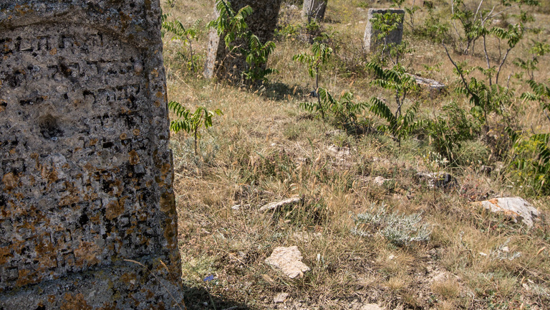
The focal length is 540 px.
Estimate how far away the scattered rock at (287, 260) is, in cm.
326.0
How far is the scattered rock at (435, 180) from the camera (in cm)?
453.5
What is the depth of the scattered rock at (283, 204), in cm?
383.6
